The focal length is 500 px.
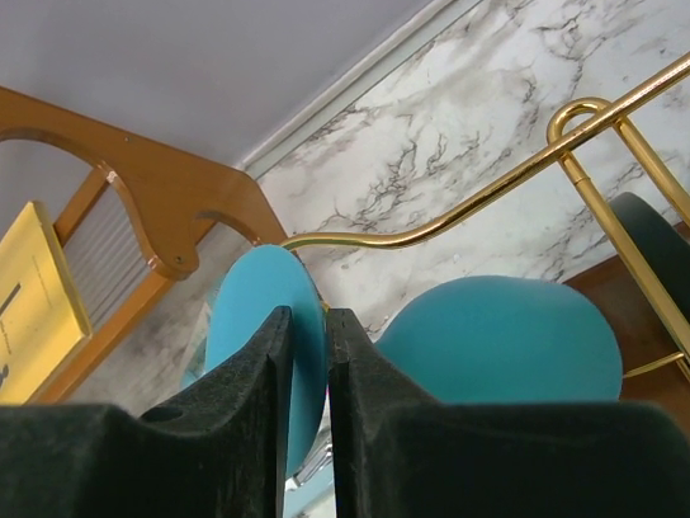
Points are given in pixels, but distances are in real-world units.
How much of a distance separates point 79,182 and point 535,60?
15.68 inches

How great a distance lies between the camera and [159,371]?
22.93 inches

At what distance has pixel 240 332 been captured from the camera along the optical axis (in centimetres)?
15.9

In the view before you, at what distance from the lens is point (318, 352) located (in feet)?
0.433

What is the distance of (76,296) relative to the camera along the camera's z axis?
15.99 inches

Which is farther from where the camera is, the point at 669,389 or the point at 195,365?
the point at 195,365

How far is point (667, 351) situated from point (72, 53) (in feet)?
1.497

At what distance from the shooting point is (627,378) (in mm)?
317

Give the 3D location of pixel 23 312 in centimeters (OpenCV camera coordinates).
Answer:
(-28.5, 4.8, 43.2)

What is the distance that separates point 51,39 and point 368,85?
0.260 metres

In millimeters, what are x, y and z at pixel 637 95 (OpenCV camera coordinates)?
(65, -36, 112)

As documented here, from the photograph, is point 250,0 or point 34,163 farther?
point 34,163

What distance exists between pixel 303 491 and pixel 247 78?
36.8cm

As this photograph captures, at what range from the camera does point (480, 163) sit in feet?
1.307

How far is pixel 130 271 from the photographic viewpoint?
0.383 metres

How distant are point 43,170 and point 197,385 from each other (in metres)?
0.441

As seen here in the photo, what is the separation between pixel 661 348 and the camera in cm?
30.8

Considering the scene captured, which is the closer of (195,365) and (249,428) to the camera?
(249,428)

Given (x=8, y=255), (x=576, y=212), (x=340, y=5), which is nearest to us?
(x=576, y=212)

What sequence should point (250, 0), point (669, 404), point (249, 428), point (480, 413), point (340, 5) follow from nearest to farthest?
point (480, 413) < point (249, 428) < point (669, 404) < point (250, 0) < point (340, 5)

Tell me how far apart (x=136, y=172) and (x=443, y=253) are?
0.249 meters

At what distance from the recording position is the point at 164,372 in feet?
1.892

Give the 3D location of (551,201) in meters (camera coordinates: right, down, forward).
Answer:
(0.150, -0.042, 0.366)
